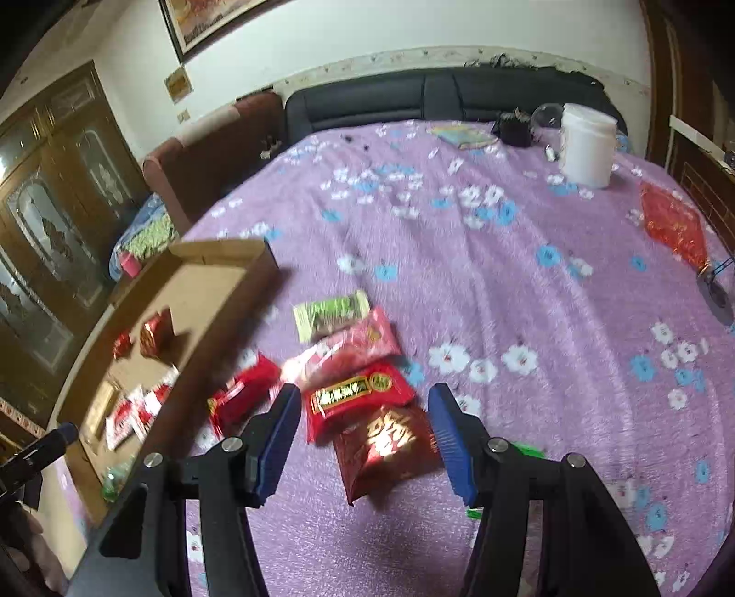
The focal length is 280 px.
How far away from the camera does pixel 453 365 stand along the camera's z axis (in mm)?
175

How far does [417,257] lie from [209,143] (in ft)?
4.61

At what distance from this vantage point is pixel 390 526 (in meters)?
0.12

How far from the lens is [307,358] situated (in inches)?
7.04

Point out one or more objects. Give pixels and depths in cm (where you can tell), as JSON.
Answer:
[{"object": "dark red packet", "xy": [388, 446], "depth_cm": 12.5}, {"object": "black sofa", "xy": [414, 96], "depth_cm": 103.6}, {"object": "gold label", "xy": [354, 395], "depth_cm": 16.0}, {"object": "red mesh bag", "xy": [673, 224]}, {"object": "pink packet", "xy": [354, 342], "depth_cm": 17.6}, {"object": "white tub", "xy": [586, 144]}]

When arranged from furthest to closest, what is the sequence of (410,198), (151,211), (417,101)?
1. (151,211)
2. (417,101)
3. (410,198)

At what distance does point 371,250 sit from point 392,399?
14.9 centimetres

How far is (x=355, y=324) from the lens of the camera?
0.19 m

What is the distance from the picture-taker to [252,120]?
1239 millimetres

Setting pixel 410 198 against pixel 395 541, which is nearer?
pixel 395 541

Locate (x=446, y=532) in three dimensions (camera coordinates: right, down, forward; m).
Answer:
(0.044, 0.113, 0.113)

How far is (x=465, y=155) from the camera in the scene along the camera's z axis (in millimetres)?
351

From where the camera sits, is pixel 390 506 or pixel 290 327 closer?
pixel 390 506

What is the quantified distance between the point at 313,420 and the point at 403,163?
37.7 cm

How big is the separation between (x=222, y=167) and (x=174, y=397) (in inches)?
56.62

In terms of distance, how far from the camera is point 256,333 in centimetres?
23.0

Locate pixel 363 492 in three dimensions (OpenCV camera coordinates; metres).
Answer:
(0.000, 0.090, 0.126)

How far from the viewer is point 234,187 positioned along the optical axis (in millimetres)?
1171
